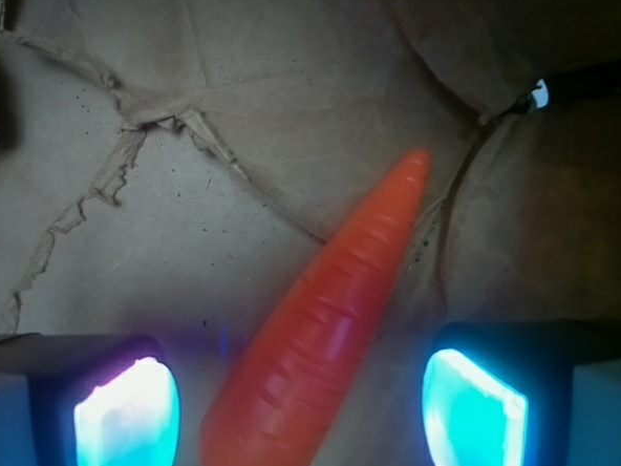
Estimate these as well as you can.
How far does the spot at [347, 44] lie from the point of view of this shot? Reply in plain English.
The depth of the spot at [347, 44] is 10.4 cm.

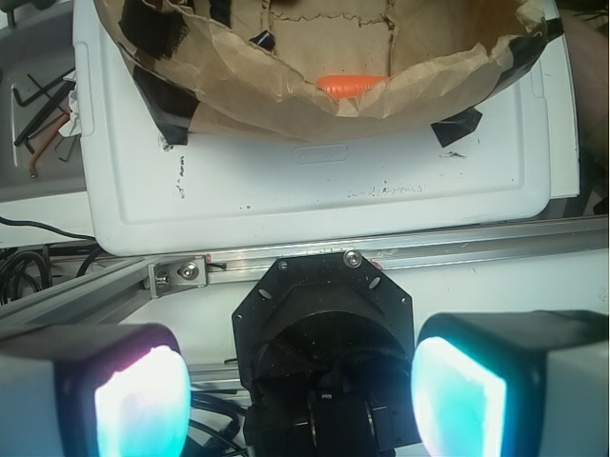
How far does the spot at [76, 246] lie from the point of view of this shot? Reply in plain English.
The depth of the spot at [76, 246] is 26.6 cm.

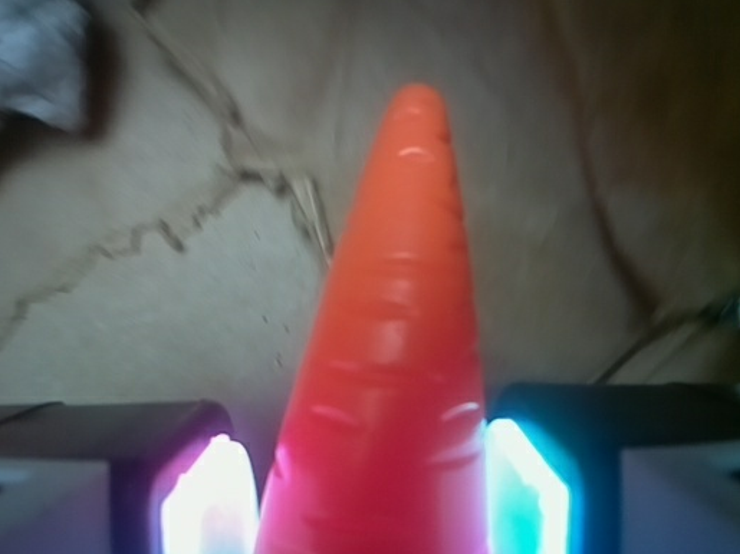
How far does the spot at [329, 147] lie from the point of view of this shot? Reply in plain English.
The depth of the spot at [329, 147] is 11.3 cm.

